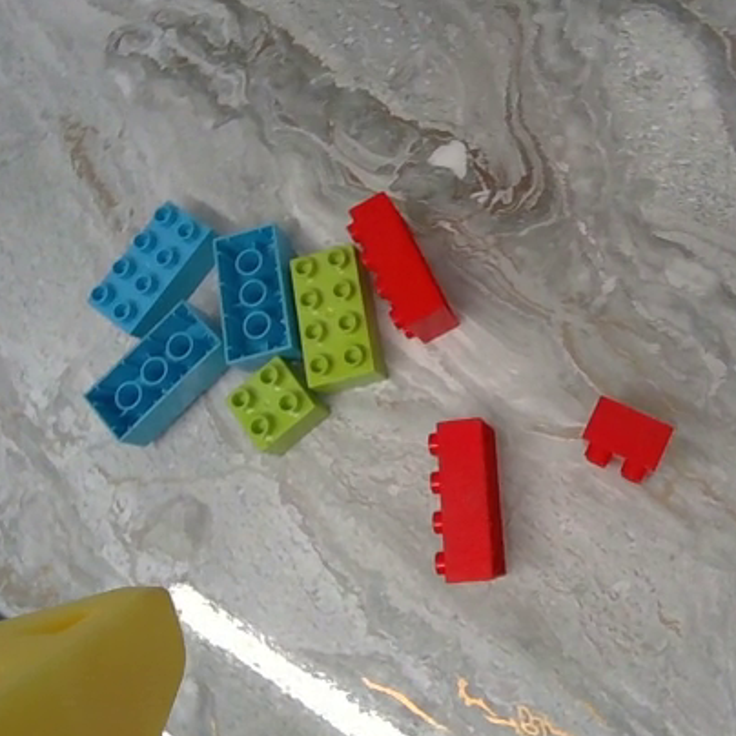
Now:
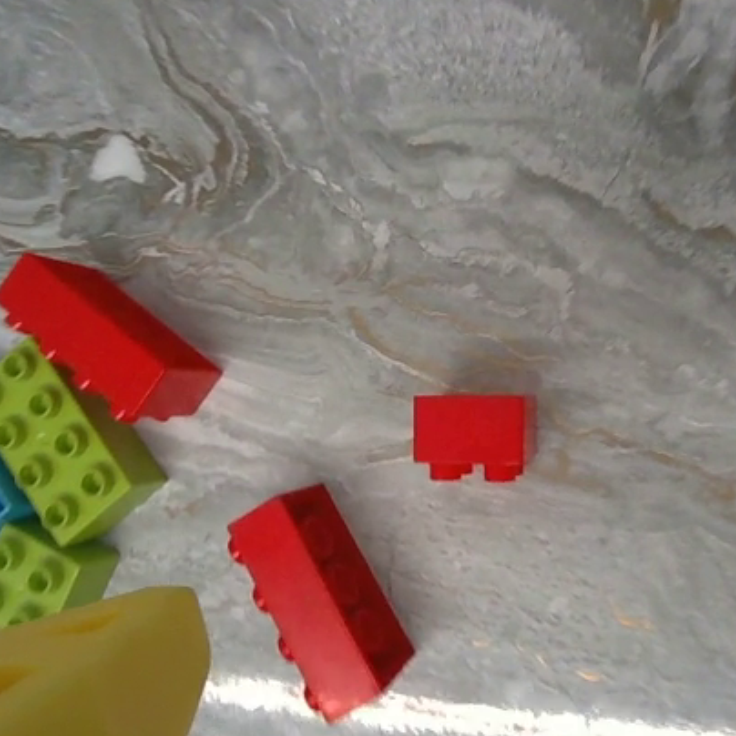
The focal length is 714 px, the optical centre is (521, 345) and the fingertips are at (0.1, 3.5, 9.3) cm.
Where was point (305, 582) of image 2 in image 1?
[474, 482]
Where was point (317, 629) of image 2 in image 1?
[467, 517]
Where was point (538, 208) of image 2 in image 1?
[724, 315]
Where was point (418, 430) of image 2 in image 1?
[594, 416]
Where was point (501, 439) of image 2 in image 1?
[648, 449]
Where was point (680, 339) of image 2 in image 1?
out of view
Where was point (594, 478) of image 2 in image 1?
[685, 511]
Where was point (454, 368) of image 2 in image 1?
[619, 394]
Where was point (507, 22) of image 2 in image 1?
out of view
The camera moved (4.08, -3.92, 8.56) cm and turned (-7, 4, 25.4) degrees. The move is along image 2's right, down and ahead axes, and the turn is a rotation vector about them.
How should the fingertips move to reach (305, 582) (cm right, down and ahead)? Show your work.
In image 1: (474, 482)
Lens distortion: small
With the camera's turn undone = (474, 482) rotated by (7, -4, -25.4) degrees = (470, 414)
Shift in y = 414 - 582 = -168 px
Pixels from centre = 414 - 345 = 69 px
Depth = (focal length * move down - pixels from centre * move ahead) / shift = (714 * (-3.92) - 69 * 8.56) / (-168) = (-2798.88 - 590.64) / (-168) = -3389.52 / (-168) = 20.2 cm
Right of the camera = (x - centre x) * depth / focal length = (305 - 521) * 20.2 / 714 = -6.1 cm
Down from the camera = (y - centre y) * depth / focal length = (582 - 345) * 20.2 / 714 = 6.7 cm
Offset = (right, down, depth) - fingertips = (-6.1, 6.7, 20.2) - (0.1, 3.5, 9.3) = (-6.2, 3.2, 10.9) cm
Would the fingertips close on that exact spot? no
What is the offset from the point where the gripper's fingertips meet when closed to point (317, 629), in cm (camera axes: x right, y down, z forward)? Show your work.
In image 1: (467, 517)
Lens distortion: small
With the camera's turn undone = (467, 517) rotated by (7, -4, -25.4) degrees = (479, 447)
Shift in y = 447 - 629 = -182 px
Pixels from centre = 447 - 345 = 102 px
Depth = (focal length * move down - pixels from centre * move ahead) / shift = (714 * (-3.92) - 102 * 8.56) / (-182) = (-2798.88 - 873.12) / (-182) = -3672 / (-182) = 20.2 cm
Right of the camera = (x - centre x) * depth / focal length = (317 - 521) * 20.2 / 714 = -5.8 cm
Down from the camera = (y - centre y) * depth / focal length = (629 - 345) * 20.2 / 714 = 8.0 cm
Offset = (right, down, depth) - fingertips = (-5.8, 8.0, 20.2) - (0.1, 3.5, 9.3) = (-5.9, 4.5, 10.9) cm
Would the fingertips close on that exact spot? no
